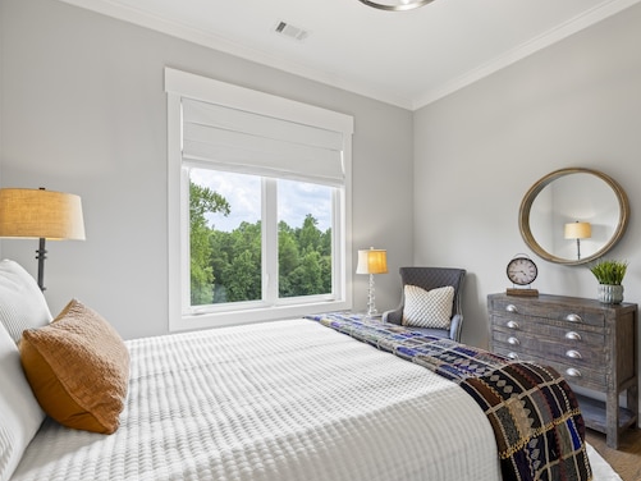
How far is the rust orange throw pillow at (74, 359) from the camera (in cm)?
92.8
